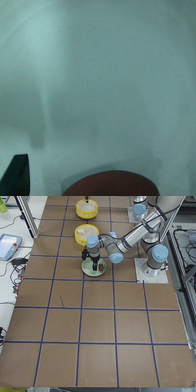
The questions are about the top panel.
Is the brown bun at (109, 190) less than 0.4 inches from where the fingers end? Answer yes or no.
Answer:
no
